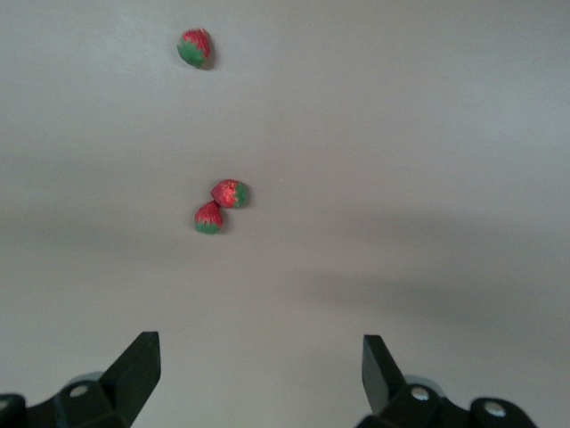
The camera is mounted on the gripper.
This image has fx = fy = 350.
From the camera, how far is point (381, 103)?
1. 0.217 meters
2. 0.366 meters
2.
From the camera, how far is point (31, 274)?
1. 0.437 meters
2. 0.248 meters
1.
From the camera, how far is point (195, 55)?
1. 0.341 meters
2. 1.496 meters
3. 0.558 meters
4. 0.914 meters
1.
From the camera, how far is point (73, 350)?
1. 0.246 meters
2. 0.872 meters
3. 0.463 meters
3.
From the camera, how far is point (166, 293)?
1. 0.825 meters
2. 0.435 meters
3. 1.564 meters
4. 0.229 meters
2.
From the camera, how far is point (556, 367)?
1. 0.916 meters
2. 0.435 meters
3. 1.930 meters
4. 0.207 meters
2.
